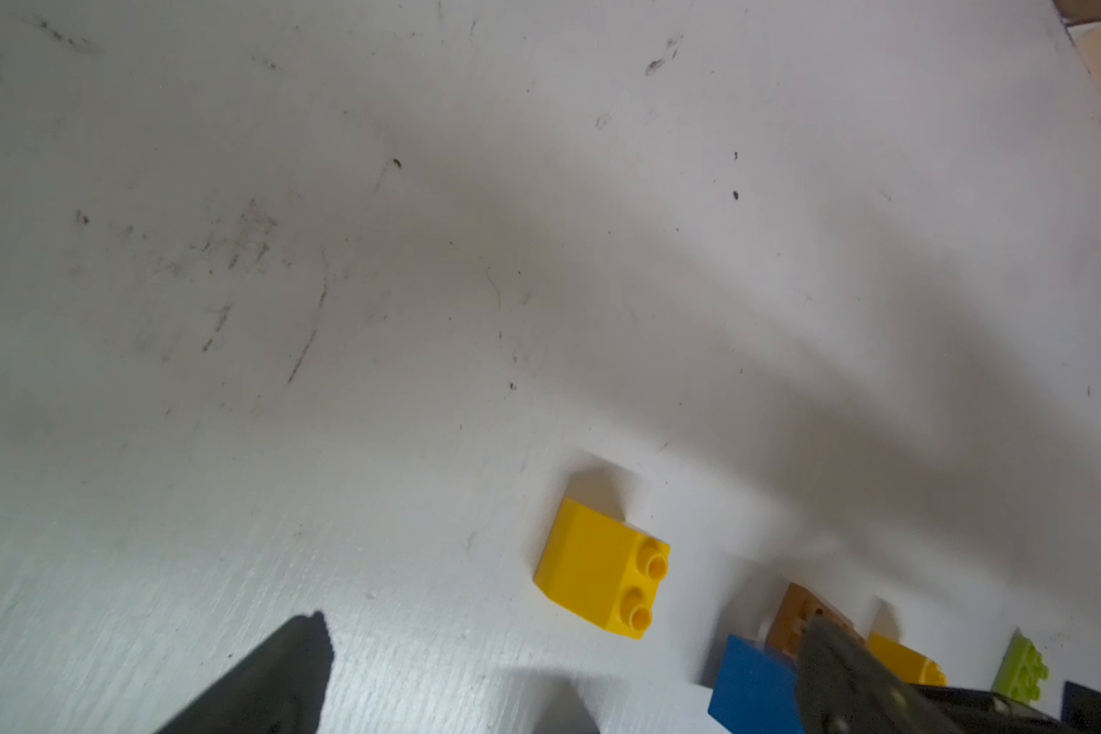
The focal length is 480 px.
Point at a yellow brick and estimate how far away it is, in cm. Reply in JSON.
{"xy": [604, 567], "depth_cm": 16.2}
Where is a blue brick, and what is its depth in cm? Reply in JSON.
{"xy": [753, 705], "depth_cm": 19.8}
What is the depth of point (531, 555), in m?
0.177
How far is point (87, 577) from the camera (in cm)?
12.2
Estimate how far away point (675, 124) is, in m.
0.201
